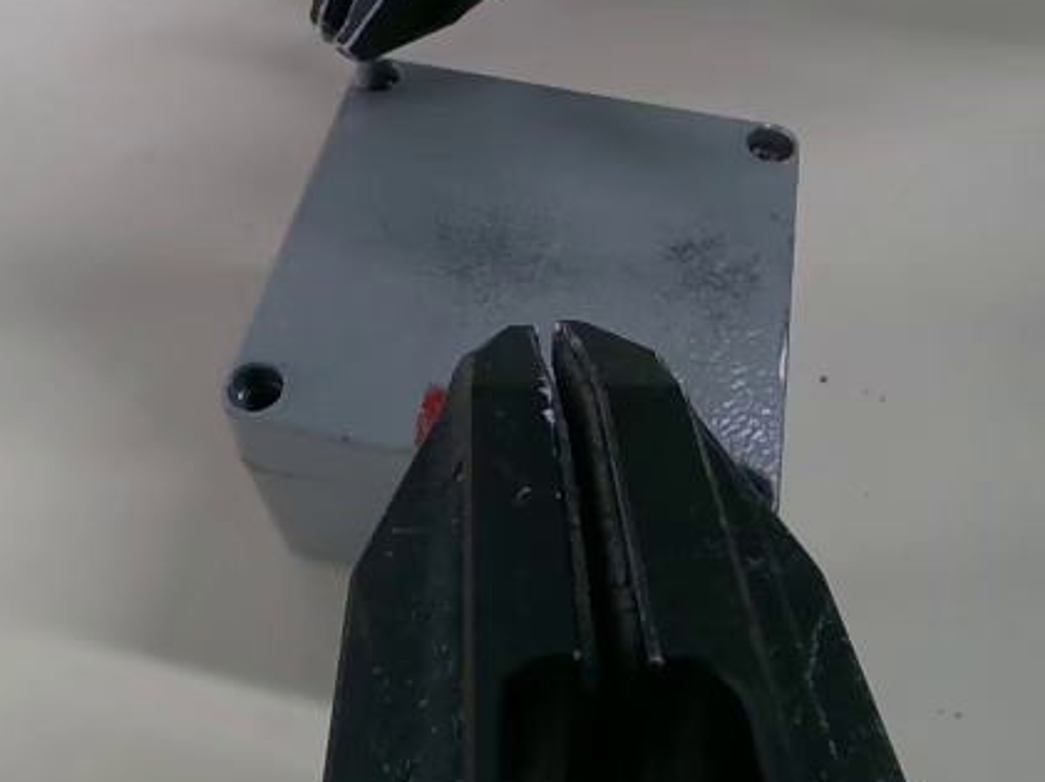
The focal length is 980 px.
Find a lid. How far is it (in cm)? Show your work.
Position in the image: (552, 247)
Opposite edges: (275, 262), (791, 284)
Size in pixels = √((791 - 275)² + (284 - 262)²) = 516 px
True size ≈ 7.0 cm
Distance from the camera = focal length × true size / size in pixels = 980 × 7.0 / 516 = 13.3 cm
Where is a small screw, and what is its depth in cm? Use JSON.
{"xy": [381, 70], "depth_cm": 14.8}
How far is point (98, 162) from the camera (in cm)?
21.0
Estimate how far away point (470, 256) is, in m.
0.133
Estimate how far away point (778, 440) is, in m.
0.117
